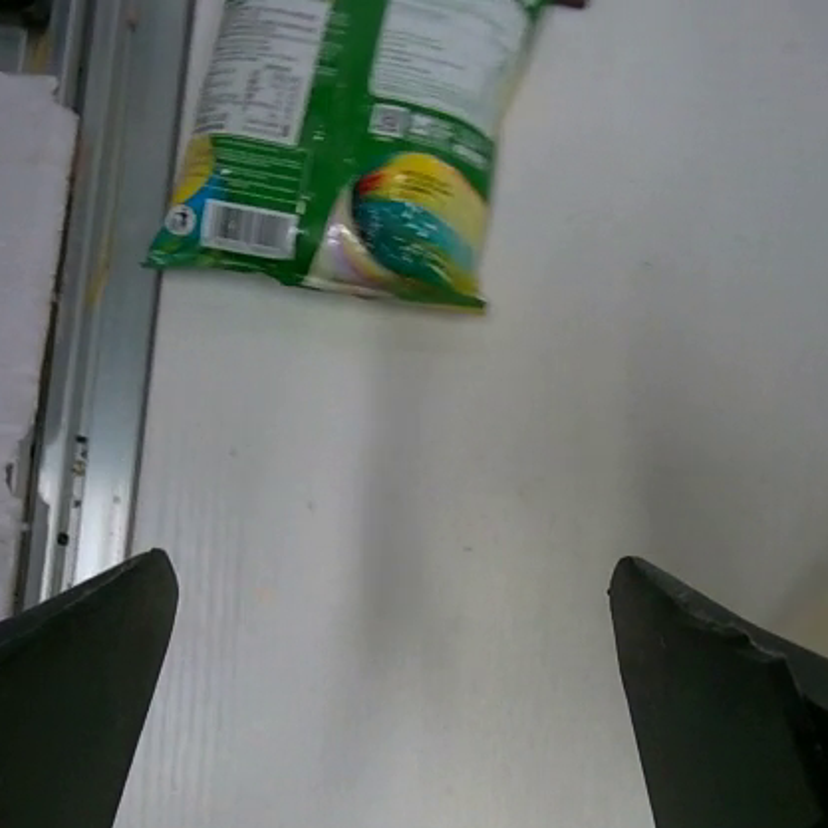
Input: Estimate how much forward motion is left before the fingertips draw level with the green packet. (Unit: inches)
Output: 8.1in
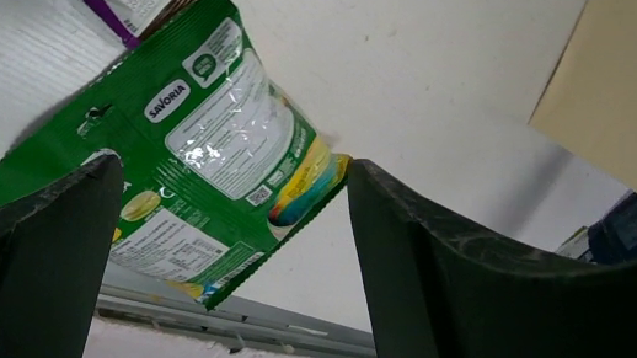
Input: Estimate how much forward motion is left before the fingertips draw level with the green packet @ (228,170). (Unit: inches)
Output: 1.6in
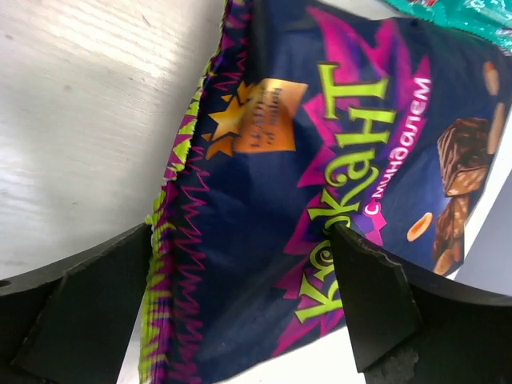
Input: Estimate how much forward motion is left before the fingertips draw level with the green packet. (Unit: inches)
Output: 4.7in
